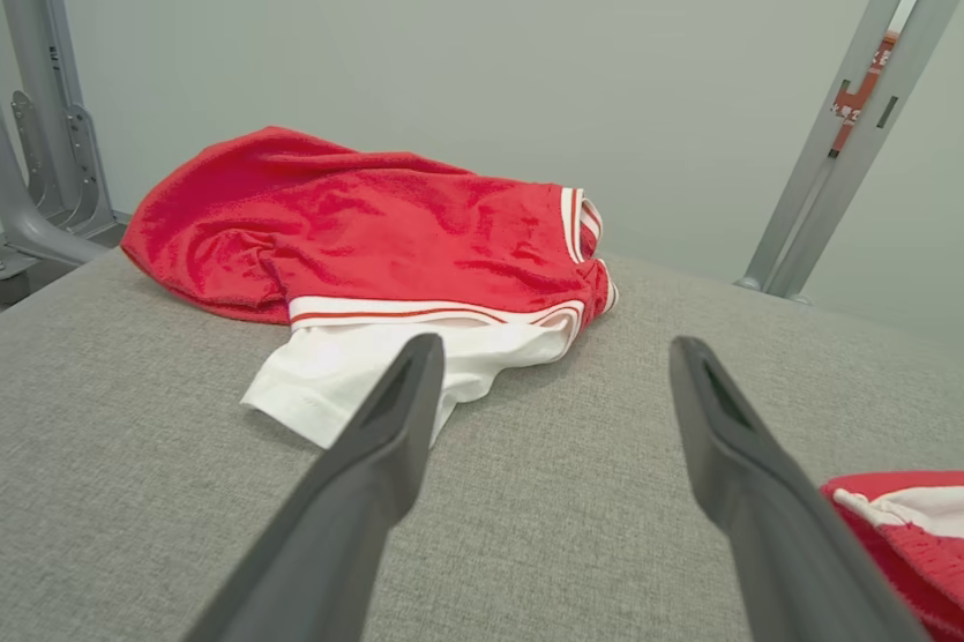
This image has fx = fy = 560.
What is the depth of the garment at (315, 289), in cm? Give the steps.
Physical size ≈ 24.4 cm
Edge pixels: (126, 253), (573, 340)
Size in pixels = √((573 - 126)² + (340 - 253)²) = 455 px
Depth = focal length × physical size / size in pixels = 560 × 24.4 / 455 = 30.0 cm
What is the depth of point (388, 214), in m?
0.35
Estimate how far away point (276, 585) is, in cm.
6.0
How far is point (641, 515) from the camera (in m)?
0.24
